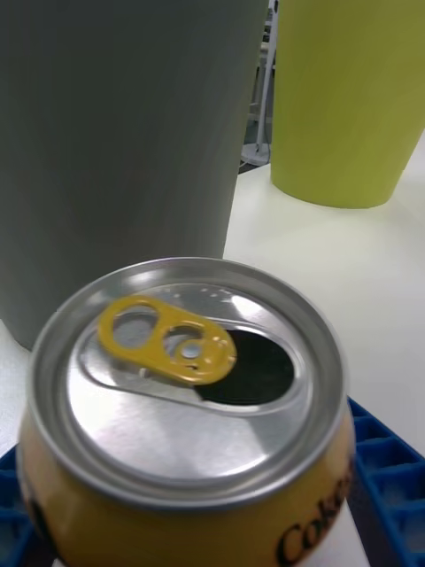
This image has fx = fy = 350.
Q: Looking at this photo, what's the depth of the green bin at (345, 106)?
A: 33.5 centimetres
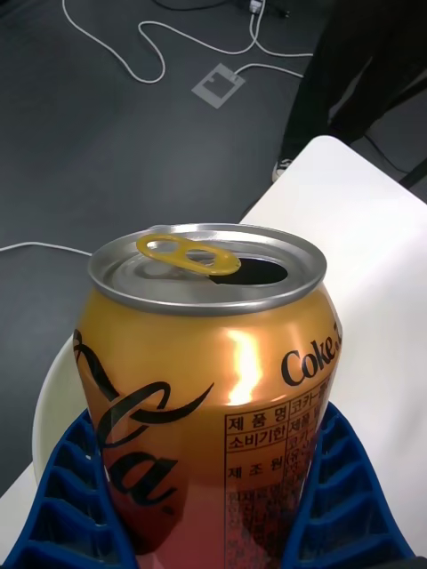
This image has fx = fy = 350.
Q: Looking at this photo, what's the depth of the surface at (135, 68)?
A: 160.1 centimetres
